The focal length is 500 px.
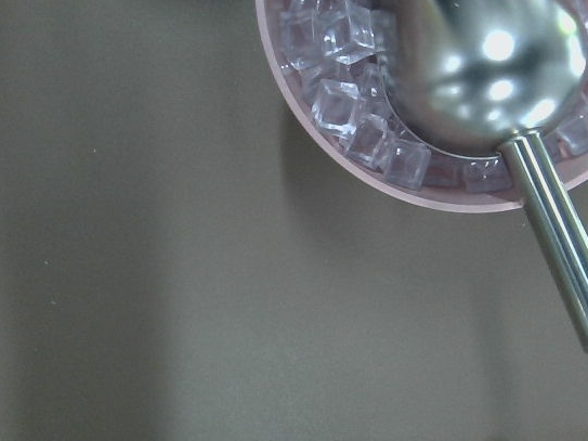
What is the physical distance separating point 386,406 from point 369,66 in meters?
0.217

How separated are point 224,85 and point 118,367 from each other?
0.626 ft

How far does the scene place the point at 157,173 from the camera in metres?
0.317

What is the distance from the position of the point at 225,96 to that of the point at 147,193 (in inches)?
3.06

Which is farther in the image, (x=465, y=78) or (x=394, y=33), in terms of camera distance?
(x=394, y=33)

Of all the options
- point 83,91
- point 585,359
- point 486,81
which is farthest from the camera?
point 585,359

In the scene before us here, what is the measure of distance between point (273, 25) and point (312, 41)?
2.9cm

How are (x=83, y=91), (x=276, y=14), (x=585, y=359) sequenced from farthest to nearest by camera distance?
(x=585, y=359) → (x=83, y=91) → (x=276, y=14)

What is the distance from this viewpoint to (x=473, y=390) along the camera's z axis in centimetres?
33.2

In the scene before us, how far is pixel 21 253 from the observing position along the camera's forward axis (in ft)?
1.040

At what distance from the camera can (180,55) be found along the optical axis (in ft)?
1.028

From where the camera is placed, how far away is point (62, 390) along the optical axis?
32.3 cm

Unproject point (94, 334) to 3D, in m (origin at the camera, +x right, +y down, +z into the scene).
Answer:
(-0.125, 0.072, 0.321)

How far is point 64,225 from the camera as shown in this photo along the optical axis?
1.040ft

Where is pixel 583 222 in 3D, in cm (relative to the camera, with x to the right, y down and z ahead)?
(19.4, 0.1, 32.8)

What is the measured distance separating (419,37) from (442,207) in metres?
0.082

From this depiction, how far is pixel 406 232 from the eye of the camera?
32.5 cm

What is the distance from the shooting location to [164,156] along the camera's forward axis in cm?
31.7

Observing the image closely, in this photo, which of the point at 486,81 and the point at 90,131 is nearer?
the point at 486,81

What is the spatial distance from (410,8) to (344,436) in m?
0.262

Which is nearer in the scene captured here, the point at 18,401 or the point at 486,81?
the point at 486,81

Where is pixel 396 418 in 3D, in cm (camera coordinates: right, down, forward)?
(6.8, 13.1, 33.1)

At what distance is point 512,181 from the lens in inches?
8.77
